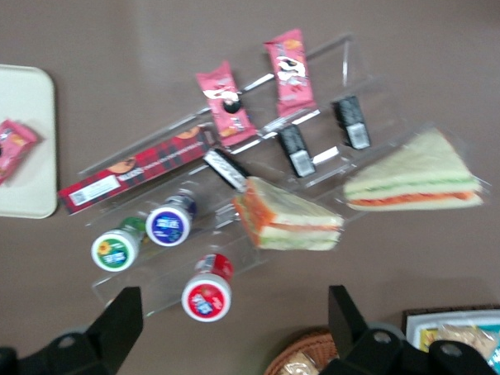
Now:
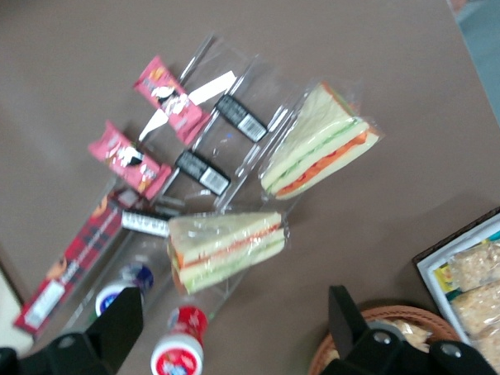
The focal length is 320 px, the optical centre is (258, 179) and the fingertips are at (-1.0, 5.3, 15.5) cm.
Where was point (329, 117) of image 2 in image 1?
[449, 165]
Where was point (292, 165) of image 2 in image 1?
[387, 186]
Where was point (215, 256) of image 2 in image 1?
[291, 228]
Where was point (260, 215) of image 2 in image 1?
[328, 212]
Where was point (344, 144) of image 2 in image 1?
[445, 192]
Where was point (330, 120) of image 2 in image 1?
[448, 167]
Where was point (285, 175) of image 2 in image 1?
[373, 191]
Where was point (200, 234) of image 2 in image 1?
[284, 203]
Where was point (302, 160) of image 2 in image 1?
[399, 187]
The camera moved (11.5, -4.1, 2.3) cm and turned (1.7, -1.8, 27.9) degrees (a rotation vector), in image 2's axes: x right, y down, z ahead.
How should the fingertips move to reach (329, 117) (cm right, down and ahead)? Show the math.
Match in image 1: (449, 165)
Lens distortion: small
With the camera's turn undone = (449, 165) rotated by (-1.7, 1.8, -27.9) degrees = (434, 83)
Disparity in x = 434 - 329 = 105 px
Pixels from centre = 434 - 258 = 176 px
Depth = (focal length × move right - pixels from centre × move ahead) / disparity = (320 × 11.5 - 176 × 2.3) / 105 = (3680 - 404.8) / 105 = 3275.2 / 105 = 31.2 cm
Right of the camera = (x - centre x) × depth / focal length = (329 - 258) × 31.2 / 320 = 6.9 cm
Down from the camera = (y - centre y) × depth / focal length = (117 - 179) × 31.2 / 320 = -6.0 cm
Offset = (right, down, depth) - fingertips = (6.9, -6.0, 31.2) - (-1.0, 5.3, 15.5) = (7.9, -11.3, 15.7) cm
Would closing now pinch that exact spot? no
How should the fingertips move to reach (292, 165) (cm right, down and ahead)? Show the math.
Match in image 1: (387, 186)
Lens distortion: small
With the camera's turn undone = (387, 186) rotated by (-1.7, 1.8, -27.9) degrees = (389, 131)
Disparity in x = 389 - 292 = 97 px
Pixels from centre = 389 - 258 = 131 px
Depth = (focal length × move right - pixels from centre × move ahead) / disparity = (320 × 11.5 - 131 × 2.3) / 97 = (3680 - 301.3) / 97 = 3378.7 / 97 = 34.8 cm
Right of the camera = (x - centre x) × depth / focal length = (292 - 258) × 34.8 / 320 = 3.7 cm
Down from the camera = (y - centre y) × depth / focal length = (165 - 179) × 34.8 / 320 = -1.5 cm
Offset = (right, down, depth) - fingertips = (3.7, -1.5, 34.8) - (-1.0, 5.3, 15.5) = (4.7, -6.8, 19.3) cm
Would closing now pinch that exact spot? no
